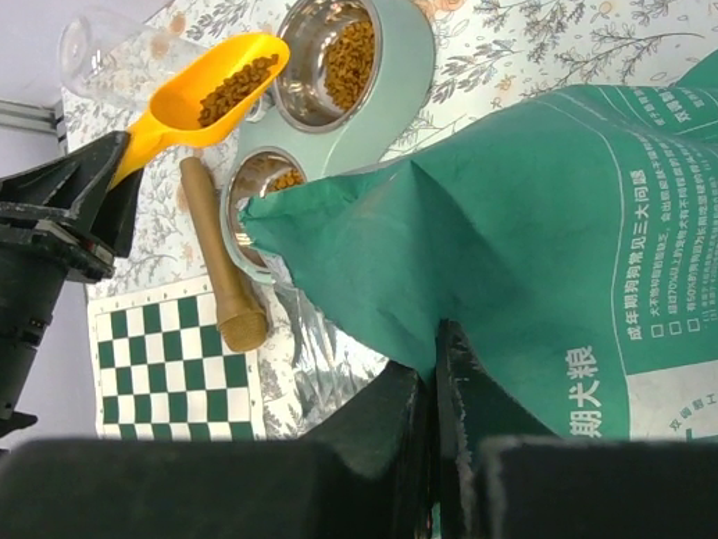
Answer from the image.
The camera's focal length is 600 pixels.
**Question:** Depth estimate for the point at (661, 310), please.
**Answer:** 14.8 cm.

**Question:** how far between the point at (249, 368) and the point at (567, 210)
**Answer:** 57.9 cm.

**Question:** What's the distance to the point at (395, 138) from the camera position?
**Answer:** 54.8 cm.

